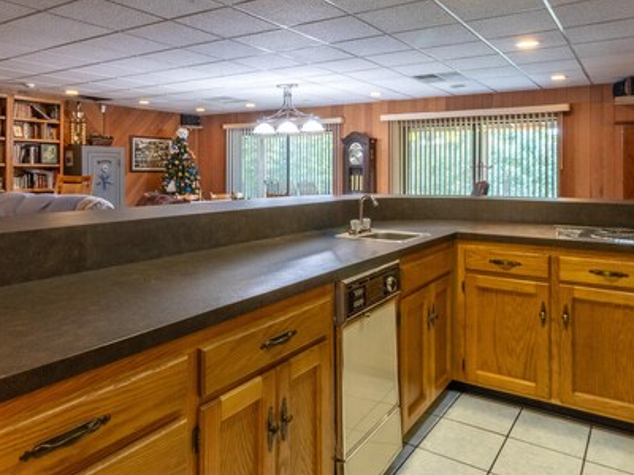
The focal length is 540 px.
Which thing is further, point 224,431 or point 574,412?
point 574,412

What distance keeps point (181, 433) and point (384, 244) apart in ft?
4.67

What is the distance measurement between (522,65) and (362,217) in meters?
3.33

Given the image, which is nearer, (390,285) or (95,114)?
(390,285)

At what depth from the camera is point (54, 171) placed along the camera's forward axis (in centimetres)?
808

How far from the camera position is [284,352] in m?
1.56

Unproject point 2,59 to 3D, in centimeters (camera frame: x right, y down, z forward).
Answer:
(-300, -170, 511)

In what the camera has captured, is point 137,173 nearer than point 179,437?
No

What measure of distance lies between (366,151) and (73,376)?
7.47m

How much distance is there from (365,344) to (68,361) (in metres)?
1.21

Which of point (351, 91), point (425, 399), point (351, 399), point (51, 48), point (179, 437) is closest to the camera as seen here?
point (179, 437)

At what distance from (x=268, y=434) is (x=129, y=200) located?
8.35 m

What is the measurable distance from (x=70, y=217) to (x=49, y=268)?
31cm

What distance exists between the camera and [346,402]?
1.86 m

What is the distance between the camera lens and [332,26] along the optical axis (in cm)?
395

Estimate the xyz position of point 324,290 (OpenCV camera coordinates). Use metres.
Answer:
(0.02, 0.17, 1.77)

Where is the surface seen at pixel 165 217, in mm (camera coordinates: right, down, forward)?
(-579, -76, 2054)

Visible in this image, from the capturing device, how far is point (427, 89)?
6964 mm

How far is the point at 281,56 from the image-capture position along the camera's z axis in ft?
16.1

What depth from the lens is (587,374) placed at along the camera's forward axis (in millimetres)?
2589

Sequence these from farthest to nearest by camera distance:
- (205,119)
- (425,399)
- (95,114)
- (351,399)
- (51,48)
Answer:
(205,119)
(95,114)
(51,48)
(425,399)
(351,399)

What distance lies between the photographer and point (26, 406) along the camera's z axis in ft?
2.98

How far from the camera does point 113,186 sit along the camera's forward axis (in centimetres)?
841
